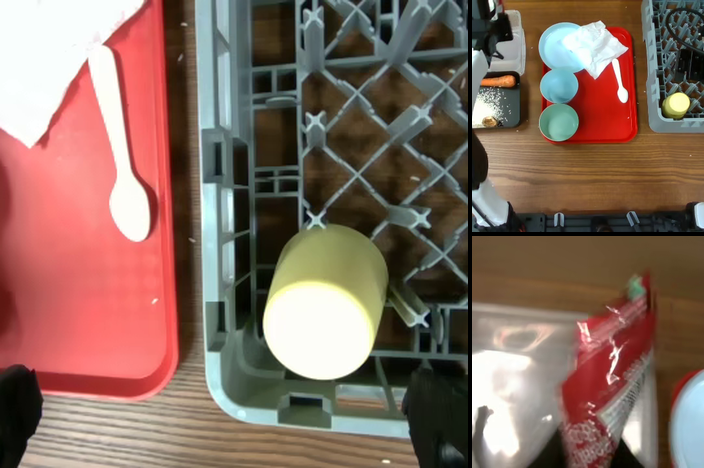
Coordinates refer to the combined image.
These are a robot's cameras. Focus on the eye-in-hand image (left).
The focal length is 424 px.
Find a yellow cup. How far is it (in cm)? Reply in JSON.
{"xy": [324, 302], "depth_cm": 21.2}
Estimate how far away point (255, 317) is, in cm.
31.8
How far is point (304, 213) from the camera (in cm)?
30.8
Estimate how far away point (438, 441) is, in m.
0.08
